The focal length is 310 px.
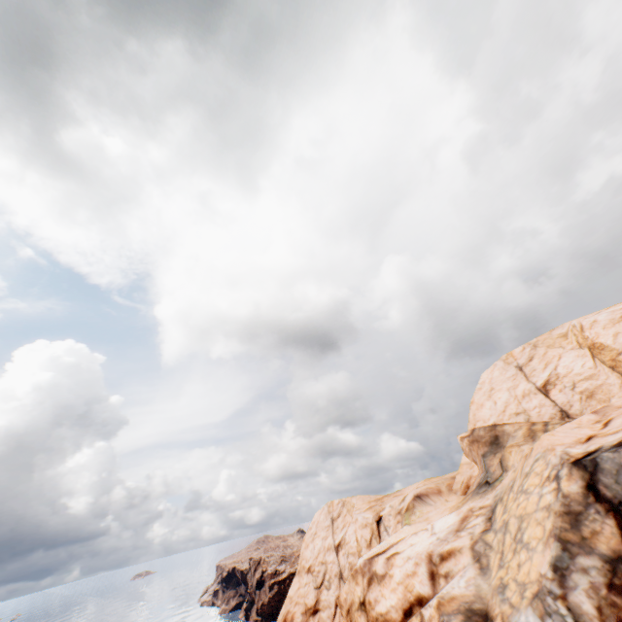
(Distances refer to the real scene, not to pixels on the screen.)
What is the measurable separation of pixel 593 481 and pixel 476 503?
802cm

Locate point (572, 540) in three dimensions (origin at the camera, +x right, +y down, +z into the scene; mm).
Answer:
(9363, 8216, 11117)

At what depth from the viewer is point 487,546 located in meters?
14.9

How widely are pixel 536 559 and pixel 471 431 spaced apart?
2768cm

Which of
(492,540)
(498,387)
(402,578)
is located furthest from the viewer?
(498,387)

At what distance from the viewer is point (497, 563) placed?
45.0 feet

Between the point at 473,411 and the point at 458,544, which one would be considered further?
the point at 473,411

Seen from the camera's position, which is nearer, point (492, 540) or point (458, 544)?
point (492, 540)

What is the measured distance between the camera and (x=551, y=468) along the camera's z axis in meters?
13.3

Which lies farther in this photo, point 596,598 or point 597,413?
point 597,413

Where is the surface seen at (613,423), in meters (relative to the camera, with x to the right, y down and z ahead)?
(13.25, 4.91, 13.61)

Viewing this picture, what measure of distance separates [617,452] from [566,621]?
582 centimetres

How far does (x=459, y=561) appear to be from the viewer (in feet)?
50.9

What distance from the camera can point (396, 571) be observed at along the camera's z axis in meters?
17.6

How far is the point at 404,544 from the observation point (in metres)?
18.5

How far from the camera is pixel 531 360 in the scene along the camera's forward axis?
3659cm

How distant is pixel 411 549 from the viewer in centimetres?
1775

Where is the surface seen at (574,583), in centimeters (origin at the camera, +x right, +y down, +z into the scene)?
(886, 916, 1045)

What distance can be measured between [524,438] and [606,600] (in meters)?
21.8

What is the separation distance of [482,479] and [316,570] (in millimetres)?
33844

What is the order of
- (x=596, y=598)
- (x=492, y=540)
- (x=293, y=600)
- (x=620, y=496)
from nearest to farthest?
(x=596, y=598) < (x=620, y=496) < (x=492, y=540) < (x=293, y=600)

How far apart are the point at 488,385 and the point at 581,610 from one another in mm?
33372

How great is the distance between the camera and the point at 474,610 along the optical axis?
42.7 feet
